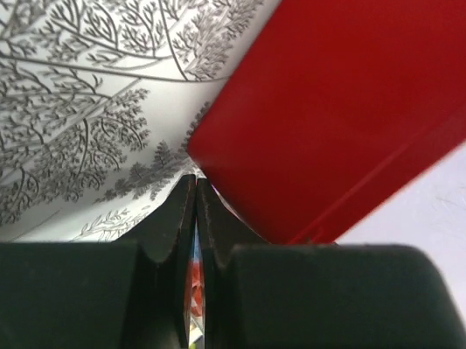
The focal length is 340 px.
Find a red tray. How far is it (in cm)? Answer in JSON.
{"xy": [358, 87], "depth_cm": 8.9}
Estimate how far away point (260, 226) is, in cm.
11.7
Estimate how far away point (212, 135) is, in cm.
12.5
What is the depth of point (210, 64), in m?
0.103
